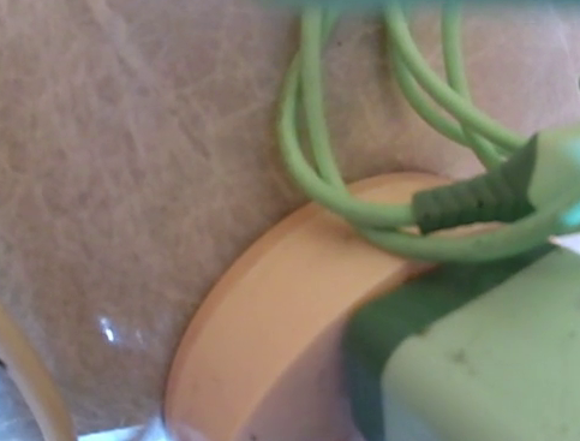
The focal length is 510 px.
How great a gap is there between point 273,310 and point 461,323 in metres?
0.031

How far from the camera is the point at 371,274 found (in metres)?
0.077

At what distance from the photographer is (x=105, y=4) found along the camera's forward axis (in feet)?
0.215

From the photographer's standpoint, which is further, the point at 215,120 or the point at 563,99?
the point at 563,99

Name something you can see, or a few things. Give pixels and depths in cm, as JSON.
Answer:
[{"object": "socket", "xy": [258, 345], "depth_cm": 8.0}]

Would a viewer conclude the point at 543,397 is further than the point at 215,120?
No

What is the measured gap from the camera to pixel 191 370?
0.088 metres

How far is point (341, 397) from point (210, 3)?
2.67 inches

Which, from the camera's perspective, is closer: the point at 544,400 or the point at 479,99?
the point at 544,400

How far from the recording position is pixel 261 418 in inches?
3.03

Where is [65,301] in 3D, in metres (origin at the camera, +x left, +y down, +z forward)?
(0.038, 0.014, 0.079)

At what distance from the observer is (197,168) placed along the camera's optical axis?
0.082 metres

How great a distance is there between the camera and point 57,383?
0.084m

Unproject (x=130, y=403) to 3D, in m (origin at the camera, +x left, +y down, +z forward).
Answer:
(0.031, 0.037, 0.093)

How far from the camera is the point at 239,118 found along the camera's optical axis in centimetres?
8.2

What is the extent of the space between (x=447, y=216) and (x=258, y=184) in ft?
0.110

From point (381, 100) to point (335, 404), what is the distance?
56 millimetres

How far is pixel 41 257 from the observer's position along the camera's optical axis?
0.245ft
